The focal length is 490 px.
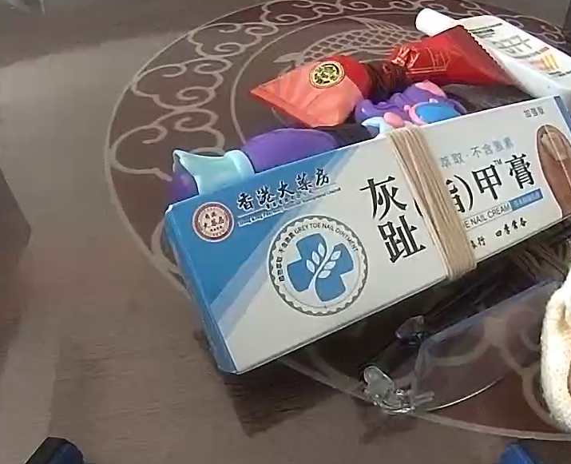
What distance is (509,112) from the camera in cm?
14.3

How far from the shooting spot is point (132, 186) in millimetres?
179

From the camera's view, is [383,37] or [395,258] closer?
[395,258]

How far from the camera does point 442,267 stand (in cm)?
12.3

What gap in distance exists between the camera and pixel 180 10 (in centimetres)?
31.0

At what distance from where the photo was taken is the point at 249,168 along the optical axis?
0.445 ft

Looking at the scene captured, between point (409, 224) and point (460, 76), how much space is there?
118 mm

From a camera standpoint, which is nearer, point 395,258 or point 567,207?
point 395,258

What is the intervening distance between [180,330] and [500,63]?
0.684 ft

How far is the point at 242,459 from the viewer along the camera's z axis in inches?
4.29

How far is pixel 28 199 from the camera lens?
0.582ft

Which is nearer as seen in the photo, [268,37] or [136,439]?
[136,439]

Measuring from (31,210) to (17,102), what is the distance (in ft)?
0.332

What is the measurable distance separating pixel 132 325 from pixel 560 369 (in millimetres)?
116

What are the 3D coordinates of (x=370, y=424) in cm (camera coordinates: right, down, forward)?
(2.2, 4.8, 11.5)

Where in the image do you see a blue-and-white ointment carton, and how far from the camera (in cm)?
(381, 221), 12.0 cm

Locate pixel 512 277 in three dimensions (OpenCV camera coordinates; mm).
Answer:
(73, 13, 147)

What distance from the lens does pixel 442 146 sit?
0.430 ft
